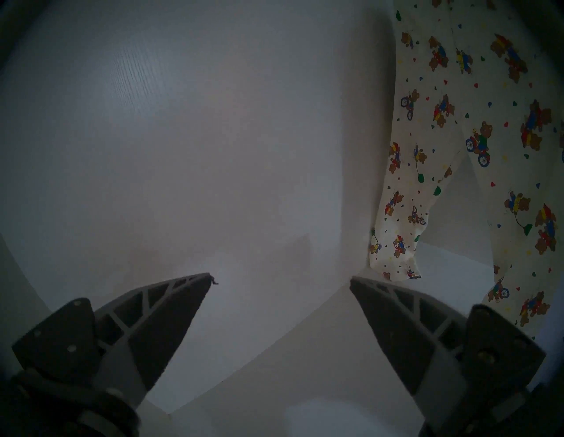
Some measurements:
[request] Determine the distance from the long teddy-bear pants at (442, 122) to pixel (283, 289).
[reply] That's roughly 516 millimetres.
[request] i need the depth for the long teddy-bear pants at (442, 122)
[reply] Looks like 386 millimetres.
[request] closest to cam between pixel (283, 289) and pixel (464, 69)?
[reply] Looks like pixel (464, 69).
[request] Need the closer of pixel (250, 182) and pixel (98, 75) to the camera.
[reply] Closer: pixel (98, 75)
